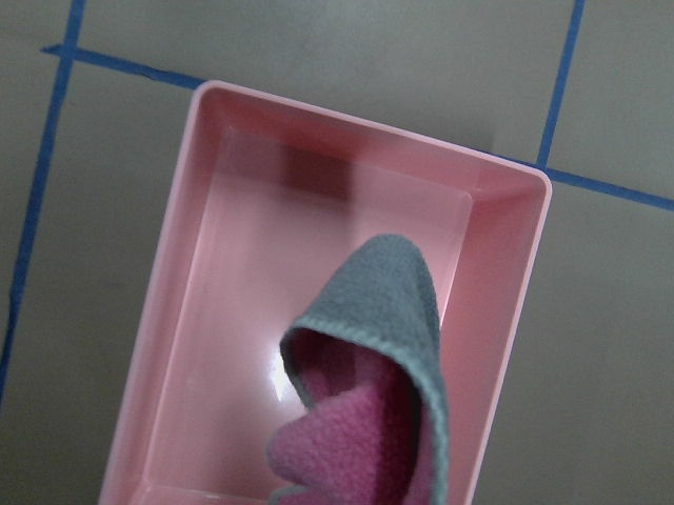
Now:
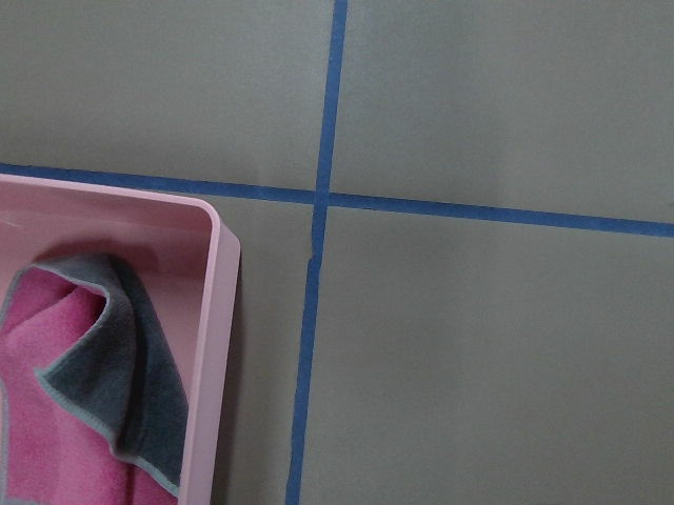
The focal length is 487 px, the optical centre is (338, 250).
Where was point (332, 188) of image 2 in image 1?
[548, 164]
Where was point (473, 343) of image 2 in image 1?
[630, 299]
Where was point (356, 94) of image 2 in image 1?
[579, 87]
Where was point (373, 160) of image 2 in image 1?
[583, 145]
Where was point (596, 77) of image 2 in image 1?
out of view
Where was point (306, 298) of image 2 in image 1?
hidden
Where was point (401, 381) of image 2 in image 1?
[577, 323]
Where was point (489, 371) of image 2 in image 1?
[637, 321]
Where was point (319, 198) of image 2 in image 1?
hidden
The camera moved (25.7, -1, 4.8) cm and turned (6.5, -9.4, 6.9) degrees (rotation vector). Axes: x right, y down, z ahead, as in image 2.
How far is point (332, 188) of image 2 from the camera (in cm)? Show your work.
Same point in image 1: (548, 164)
Lens distortion: small
Corrected for the turn = (548, 164) rotated by (-6.5, 9.4, -6.9) degrees = (636, 184)
Parallax in x = 636 - 332 = 304 px
Pixels from centre = 636 - 338 = 298 px
Depth = (focal length * move right - pixels from centre * move ahead) / parallax = (487 * 25.7 - 298 * 4.8) / 304 = (12515.9 - 1430.4) / 304 = 11085.5 / 304 = 36.5 cm
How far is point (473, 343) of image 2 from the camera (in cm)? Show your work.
Same point in image 1: (630, 299)
Lens distortion: small
Corrected for the turn = (630, 299) rotated by (-6.5, 9.4, -6.9) degrees = (766, 319)
Parallax in x = 766 - 473 = 293 px
Pixels from centre = 766 - 338 = 428 px
Depth = (focal length * move right - pixels from centre * move ahead) / parallax = (487 * 25.7 - 428 * 4.8) / 293 = (12515.9 - 2054.4) / 293 = 10461.5 / 293 = 35.7 cm
